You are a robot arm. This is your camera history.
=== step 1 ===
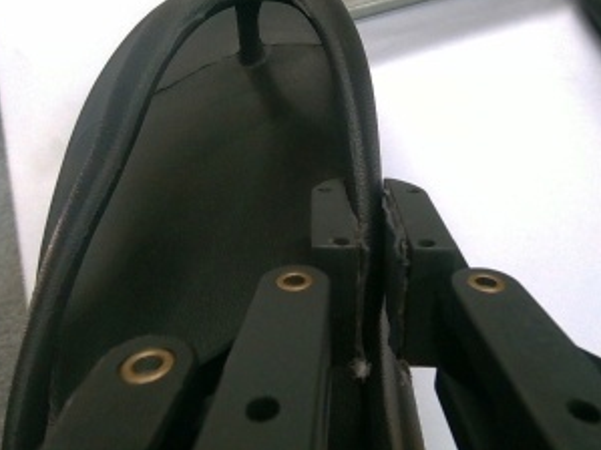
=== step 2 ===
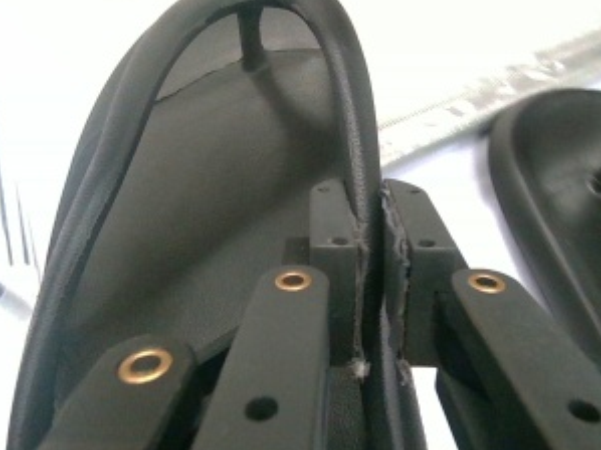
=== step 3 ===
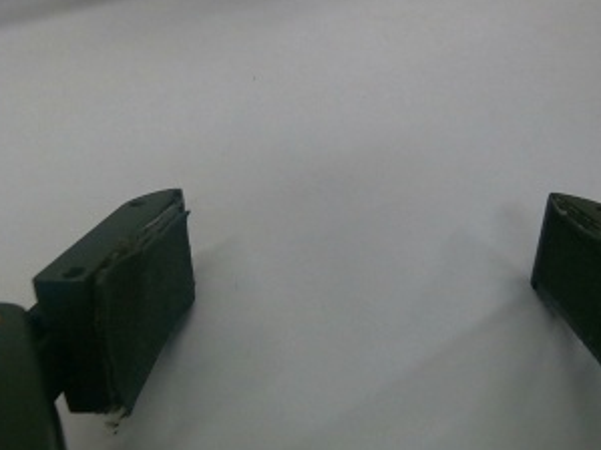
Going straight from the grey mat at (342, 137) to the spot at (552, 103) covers 7.1 cm.
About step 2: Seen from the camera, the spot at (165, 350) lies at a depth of 6.5 cm.
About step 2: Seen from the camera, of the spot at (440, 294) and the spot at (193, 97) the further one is the spot at (193, 97).
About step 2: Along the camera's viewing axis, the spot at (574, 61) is 23.8 cm out.
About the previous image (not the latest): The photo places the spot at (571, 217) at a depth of 16.3 cm.
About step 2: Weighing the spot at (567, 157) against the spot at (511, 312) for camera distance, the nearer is the spot at (511, 312).
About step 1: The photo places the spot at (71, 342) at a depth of 13.9 cm.
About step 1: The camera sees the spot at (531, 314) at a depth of 6.5 cm.
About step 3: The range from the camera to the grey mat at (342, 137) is 13.1 cm.
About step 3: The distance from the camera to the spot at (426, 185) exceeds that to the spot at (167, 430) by 3.1 cm.
